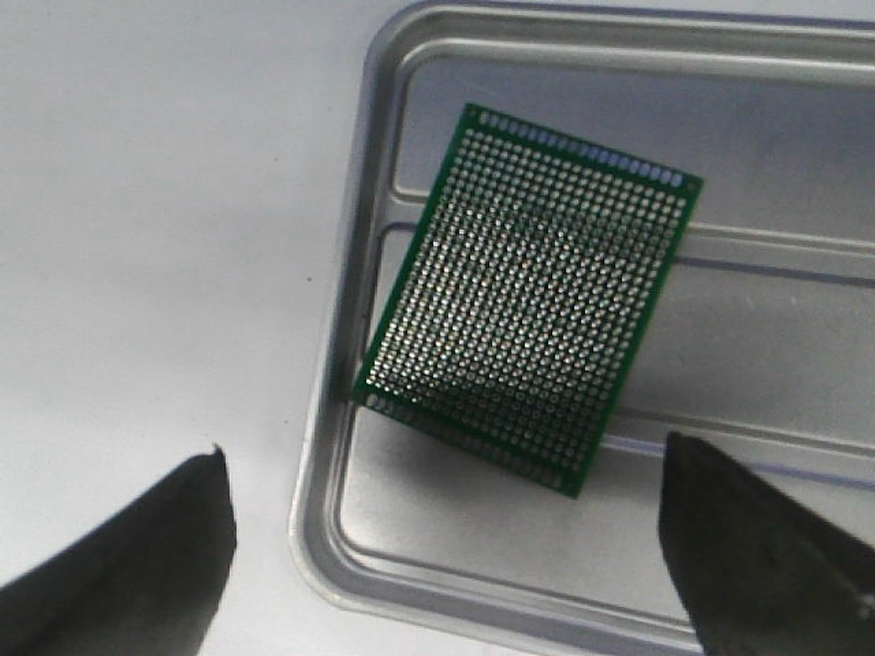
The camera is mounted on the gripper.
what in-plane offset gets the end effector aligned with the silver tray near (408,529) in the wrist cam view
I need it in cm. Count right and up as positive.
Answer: -0.9, -3.7
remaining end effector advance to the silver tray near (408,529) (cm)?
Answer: 3.8
